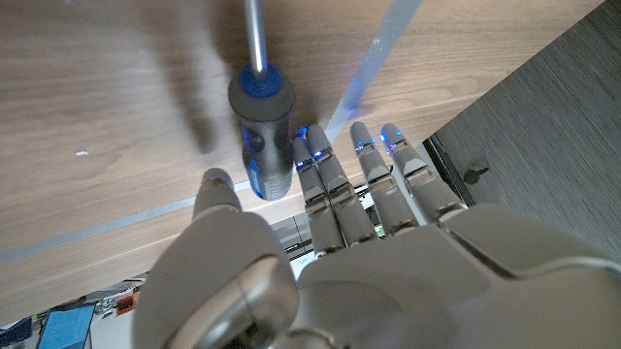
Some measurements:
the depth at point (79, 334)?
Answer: Its depth is about 72.2 cm.
